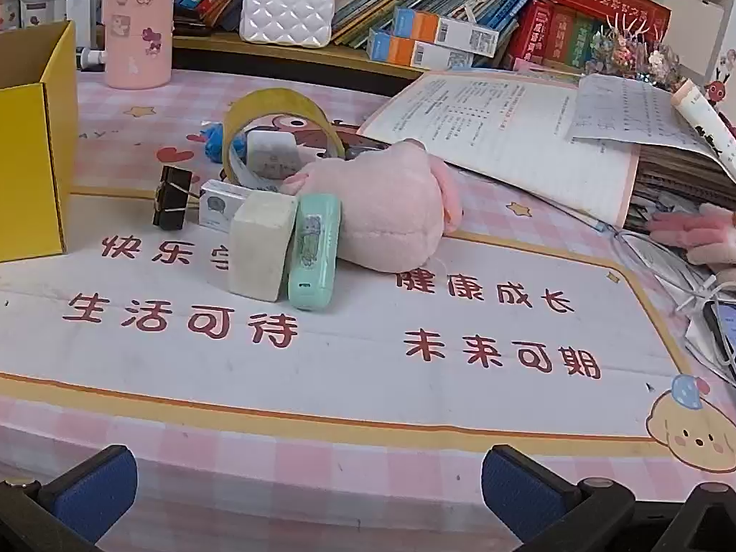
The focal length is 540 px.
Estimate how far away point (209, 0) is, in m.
0.677
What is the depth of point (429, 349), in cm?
30.9
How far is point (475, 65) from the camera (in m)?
0.692
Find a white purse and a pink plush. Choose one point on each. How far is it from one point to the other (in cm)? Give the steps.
White purse: pixel (291, 15), depth: about 63.9 cm
Pink plush: pixel (396, 194), depth: about 31.1 cm
Gap in the image plane: about 34.6 cm
Depth gap = 63.9 - 31.1 = 32.8 cm
Distance = sqrt(gap in the image plane^2 + depth gap^2) = sqrt(34.6^2 + 32.8^2) = 47.7 cm
